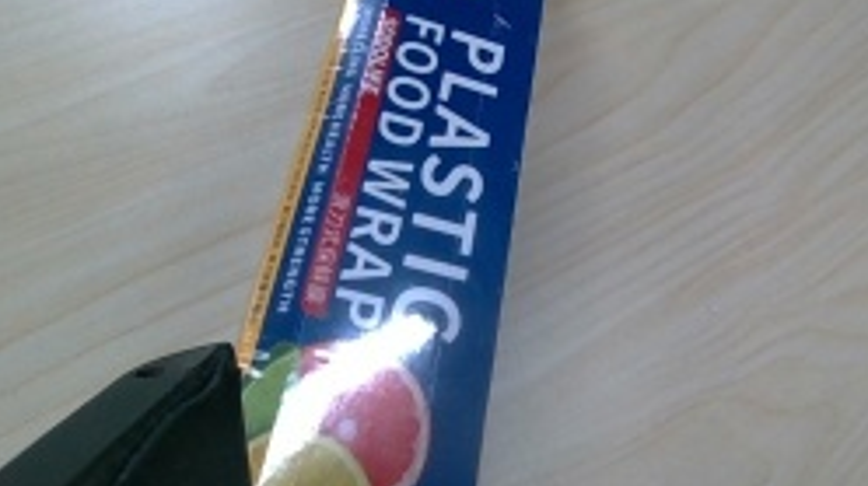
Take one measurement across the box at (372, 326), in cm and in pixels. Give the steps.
Actual size ≈ 4.8 cm
Edges: (251, 310), (494, 344)
Size in the image = √((494 - 251)² + (344 - 310)²) = 245 px
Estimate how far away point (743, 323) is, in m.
0.231
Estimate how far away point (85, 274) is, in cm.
19.8
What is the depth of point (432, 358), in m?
0.148
